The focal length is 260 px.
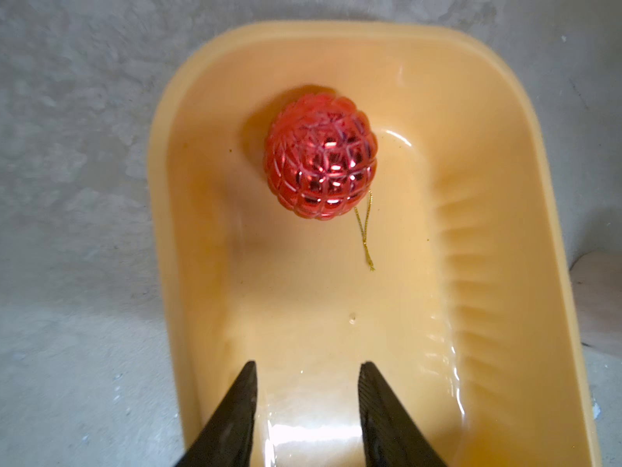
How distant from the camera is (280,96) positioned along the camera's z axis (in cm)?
12.6

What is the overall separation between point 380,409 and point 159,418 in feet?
0.398

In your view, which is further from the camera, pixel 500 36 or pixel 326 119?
pixel 500 36

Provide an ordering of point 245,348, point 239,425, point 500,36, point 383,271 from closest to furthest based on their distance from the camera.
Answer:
point 239,425 → point 245,348 → point 383,271 → point 500,36

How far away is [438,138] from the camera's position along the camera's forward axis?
16.7 centimetres

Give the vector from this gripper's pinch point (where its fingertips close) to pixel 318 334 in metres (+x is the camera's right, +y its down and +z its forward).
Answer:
(0.005, 0.006, 0.060)

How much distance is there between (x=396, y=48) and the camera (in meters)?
0.115

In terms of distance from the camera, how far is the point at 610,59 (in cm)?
23.9

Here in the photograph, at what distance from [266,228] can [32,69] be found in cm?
13.7

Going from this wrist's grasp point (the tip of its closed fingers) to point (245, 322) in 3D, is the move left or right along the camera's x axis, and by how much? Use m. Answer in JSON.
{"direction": "left", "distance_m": 0.036}

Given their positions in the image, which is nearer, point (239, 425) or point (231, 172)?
point (239, 425)

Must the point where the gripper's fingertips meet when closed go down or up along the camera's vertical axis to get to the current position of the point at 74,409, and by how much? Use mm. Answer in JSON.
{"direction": "down", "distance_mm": 30}

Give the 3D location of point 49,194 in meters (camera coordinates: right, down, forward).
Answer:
(-0.128, -0.018, 0.127)

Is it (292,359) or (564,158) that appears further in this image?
(564,158)

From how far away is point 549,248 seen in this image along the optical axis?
0.422 ft

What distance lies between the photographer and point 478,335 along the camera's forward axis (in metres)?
0.170

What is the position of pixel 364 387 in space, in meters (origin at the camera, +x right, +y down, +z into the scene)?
(0.019, 0.050, 0.092)

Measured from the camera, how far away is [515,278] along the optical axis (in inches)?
5.71

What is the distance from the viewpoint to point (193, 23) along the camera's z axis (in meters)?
0.148

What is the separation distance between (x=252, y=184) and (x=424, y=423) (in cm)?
17.7

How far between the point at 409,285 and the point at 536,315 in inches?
2.51

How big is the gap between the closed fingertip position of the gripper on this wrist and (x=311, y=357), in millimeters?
61

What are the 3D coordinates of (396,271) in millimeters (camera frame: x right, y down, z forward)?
(56, 23, 171)

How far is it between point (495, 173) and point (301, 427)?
17.3cm

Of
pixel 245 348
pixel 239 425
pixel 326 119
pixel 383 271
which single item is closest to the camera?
pixel 239 425

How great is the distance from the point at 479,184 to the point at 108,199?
0.205m

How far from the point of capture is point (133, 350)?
0.434 feet
